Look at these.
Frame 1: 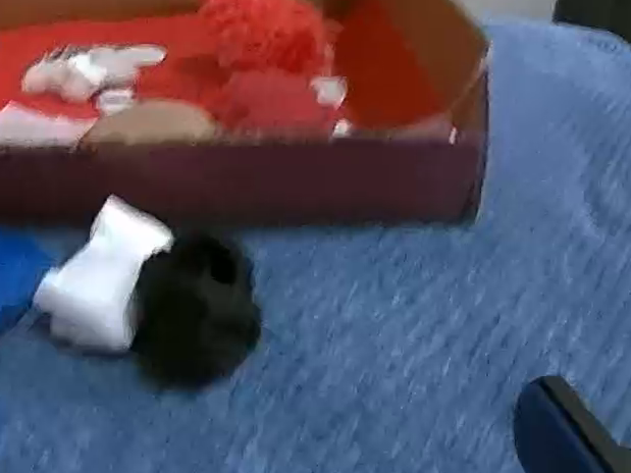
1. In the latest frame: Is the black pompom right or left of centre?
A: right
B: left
B
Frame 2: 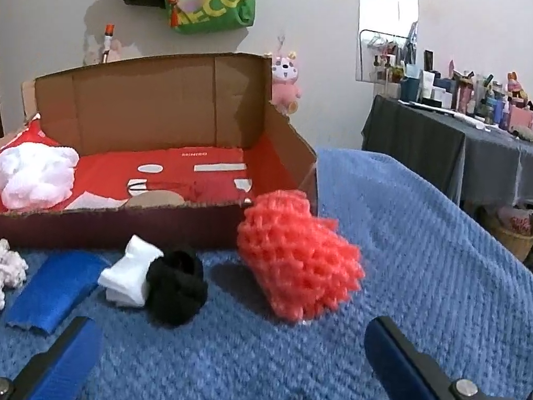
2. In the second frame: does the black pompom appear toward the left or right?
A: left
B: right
A
